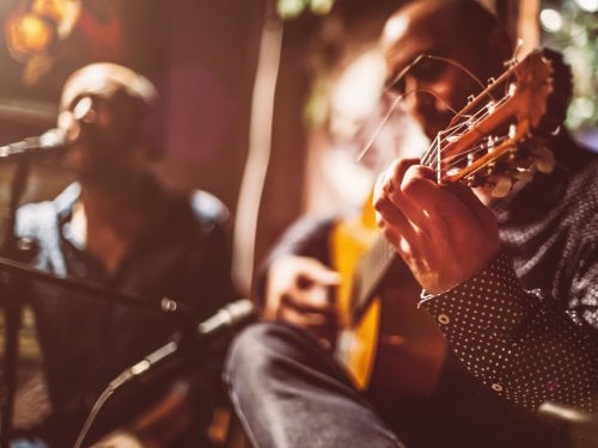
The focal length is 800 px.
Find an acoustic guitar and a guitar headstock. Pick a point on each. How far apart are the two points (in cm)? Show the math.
Acoustic guitar: pixel (469, 161), depth ≈ 101.4 cm
Guitar headstock: pixel (506, 126), depth ≈ 97.7 cm
Gap across the image ≈ 5.5 cm
Depth gap = 101.4 − 97.7 = 3.7 cm
Straight-line distance = √(gap across the image² + depth gap²) = √(5.5² + 3.7²) = 6.6 cm
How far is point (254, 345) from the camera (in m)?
1.44
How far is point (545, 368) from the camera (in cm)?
108.4
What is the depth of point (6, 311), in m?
1.35
